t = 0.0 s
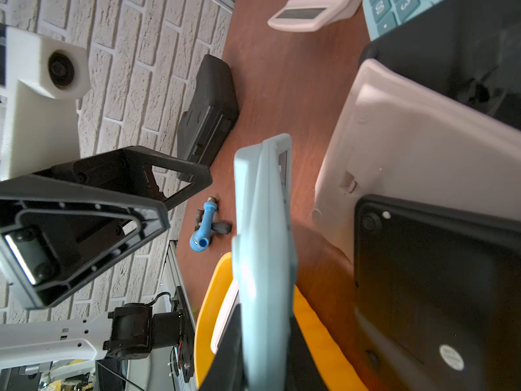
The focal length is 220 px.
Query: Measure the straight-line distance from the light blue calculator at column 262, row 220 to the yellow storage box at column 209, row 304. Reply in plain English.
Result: As the crow flies, the light blue calculator at column 262, row 220 to the yellow storage box at column 209, row 304 is 24.1cm.
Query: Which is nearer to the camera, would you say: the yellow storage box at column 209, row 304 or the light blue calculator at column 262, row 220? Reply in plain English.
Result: Of the two, the yellow storage box at column 209, row 304 and the light blue calculator at column 262, row 220, the one nearest the camera is the light blue calculator.
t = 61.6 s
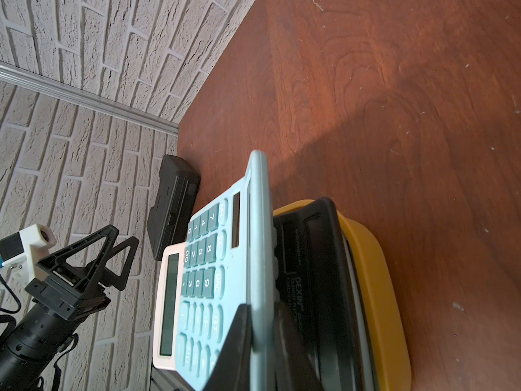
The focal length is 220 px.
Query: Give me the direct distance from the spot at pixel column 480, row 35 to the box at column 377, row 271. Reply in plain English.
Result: The distance from the spot at pixel column 480, row 35 to the box at column 377, row 271 is 18.0cm.
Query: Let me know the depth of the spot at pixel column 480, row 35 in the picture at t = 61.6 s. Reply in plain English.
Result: The photo places the spot at pixel column 480, row 35 in the picture at t = 61.6 s at a depth of 15.9cm.
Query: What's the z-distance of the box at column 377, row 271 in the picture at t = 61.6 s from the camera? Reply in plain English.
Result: The box at column 377, row 271 in the picture at t = 61.6 s appears at a camera distance of 15.6cm.
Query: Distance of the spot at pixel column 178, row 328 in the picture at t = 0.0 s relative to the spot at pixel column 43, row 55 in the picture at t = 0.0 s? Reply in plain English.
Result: The distance of the spot at pixel column 43, row 55 in the picture at t = 0.0 s from the spot at pixel column 178, row 328 in the picture at t = 0.0 s is about 50.2cm.
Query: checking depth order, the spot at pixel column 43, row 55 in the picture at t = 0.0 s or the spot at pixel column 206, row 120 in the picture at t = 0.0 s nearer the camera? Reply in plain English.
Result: Of the spot at pixel column 43, row 55 in the picture at t = 0.0 s and the spot at pixel column 206, row 120 in the picture at t = 0.0 s, the shallower in depth is the spot at pixel column 43, row 55 in the picture at t = 0.0 s.
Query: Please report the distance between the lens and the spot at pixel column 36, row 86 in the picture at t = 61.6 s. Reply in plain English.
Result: From where the picture was taken, the spot at pixel column 36, row 86 in the picture at t = 61.6 s is about 65.6cm away.
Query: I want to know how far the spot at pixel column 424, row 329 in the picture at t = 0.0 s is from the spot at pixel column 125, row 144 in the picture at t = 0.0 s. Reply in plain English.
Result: The actual distance between the spot at pixel column 424, row 329 in the picture at t = 0.0 s and the spot at pixel column 125, row 144 in the picture at t = 0.0 s is close to 72.0cm.
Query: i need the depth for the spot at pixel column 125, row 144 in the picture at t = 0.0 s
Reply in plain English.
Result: The spot at pixel column 125, row 144 in the picture at t = 0.0 s lies at roughly 62.2cm from the camera.
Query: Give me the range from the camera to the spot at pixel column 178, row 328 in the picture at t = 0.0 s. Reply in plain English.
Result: The depth of the spot at pixel column 178, row 328 in the picture at t = 0.0 s is 48.7cm.
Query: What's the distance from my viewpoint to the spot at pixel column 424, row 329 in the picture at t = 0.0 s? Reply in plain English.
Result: The camera is separated from the spot at pixel column 424, row 329 in the picture at t = 0.0 s by 10.1cm.
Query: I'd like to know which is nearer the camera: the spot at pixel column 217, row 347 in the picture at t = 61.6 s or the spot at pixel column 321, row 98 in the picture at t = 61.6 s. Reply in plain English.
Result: Measured from the camera, the closer of the spot at pixel column 217, row 347 in the picture at t = 61.6 s and the spot at pixel column 321, row 98 in the picture at t = 61.6 s is the spot at pixel column 217, row 347 in the picture at t = 61.6 s.
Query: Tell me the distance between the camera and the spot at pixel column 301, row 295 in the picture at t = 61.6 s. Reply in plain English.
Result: The spot at pixel column 301, row 295 in the picture at t = 61.6 s sits 14.2cm from the camera.
